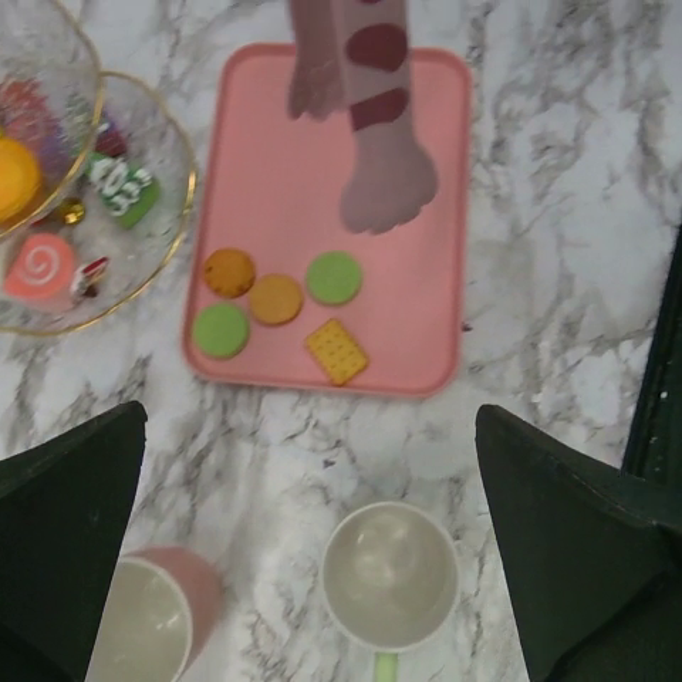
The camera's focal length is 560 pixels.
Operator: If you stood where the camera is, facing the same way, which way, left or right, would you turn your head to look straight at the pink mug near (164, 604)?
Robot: left
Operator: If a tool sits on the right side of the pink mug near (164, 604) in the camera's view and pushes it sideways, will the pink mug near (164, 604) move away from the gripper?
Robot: yes
